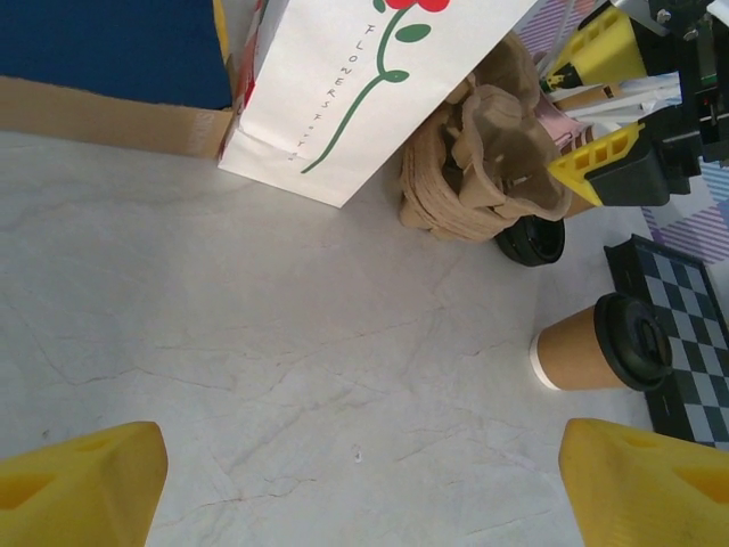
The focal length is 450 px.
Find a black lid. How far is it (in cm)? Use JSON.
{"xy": [631, 336], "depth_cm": 37.4}
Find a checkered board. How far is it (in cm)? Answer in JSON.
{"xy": [689, 409], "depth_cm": 50.0}
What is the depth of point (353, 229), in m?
0.40
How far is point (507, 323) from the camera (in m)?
0.46
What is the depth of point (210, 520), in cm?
26.4
